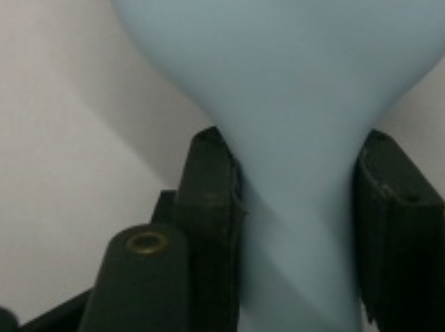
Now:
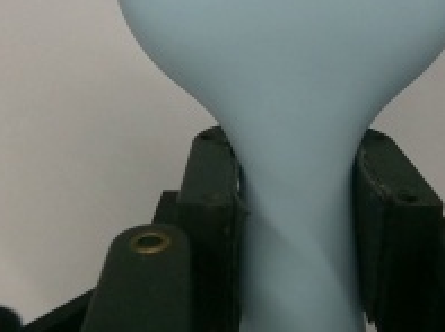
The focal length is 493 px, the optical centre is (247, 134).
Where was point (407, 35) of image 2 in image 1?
moved
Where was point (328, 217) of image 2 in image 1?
moved
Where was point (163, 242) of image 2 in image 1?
on the gripper
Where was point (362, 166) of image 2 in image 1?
on the gripper
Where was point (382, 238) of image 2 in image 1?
on the gripper
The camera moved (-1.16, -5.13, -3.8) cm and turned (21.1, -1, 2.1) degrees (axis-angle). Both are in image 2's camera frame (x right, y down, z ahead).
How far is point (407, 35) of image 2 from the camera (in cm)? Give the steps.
In image 1: it moved, so can't triangulate
Depth by eye ≈ 8.2 cm
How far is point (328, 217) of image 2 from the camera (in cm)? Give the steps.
In image 1: it moved, so can't triangulate
Depth by eye ≈ 8.6 cm
